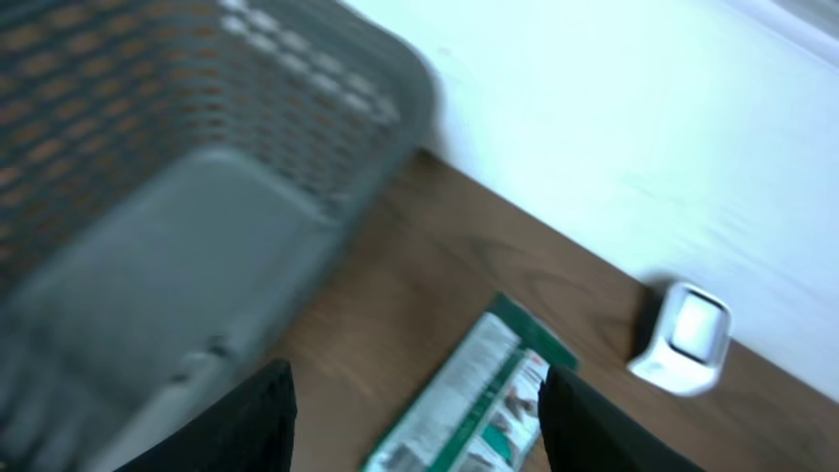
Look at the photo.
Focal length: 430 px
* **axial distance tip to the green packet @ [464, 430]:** 24.8 centimeters
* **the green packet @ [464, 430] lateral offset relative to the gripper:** 4.5 centimeters to the right
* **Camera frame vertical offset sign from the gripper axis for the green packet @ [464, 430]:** Down
